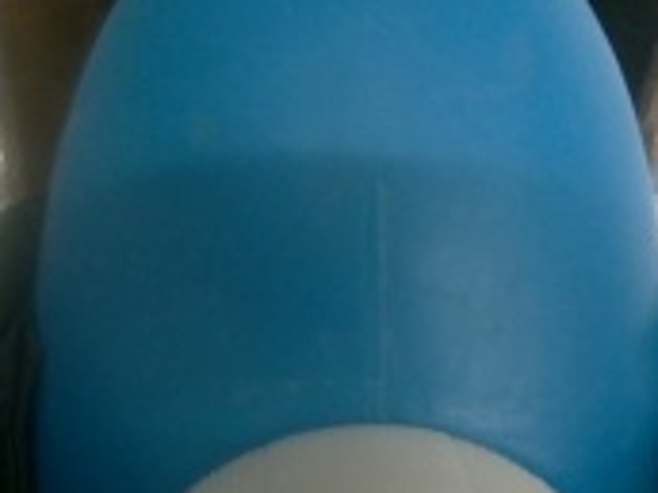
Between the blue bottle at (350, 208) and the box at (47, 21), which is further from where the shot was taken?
The box.
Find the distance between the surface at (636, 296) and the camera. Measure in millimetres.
80 millimetres.
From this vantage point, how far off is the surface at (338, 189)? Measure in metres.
0.071 metres.
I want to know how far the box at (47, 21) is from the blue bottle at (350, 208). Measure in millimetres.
92 millimetres.
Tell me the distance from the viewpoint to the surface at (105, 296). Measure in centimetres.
7.3 centimetres.
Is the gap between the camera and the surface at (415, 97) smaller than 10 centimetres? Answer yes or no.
Yes.
